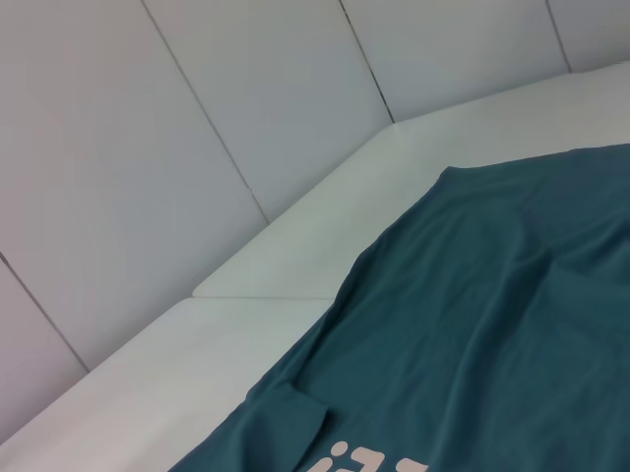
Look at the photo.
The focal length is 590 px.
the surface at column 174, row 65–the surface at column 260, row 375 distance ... 57.8 cm
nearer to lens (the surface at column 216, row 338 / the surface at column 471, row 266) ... The surface at column 471, row 266
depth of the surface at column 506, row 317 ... 47.4 cm
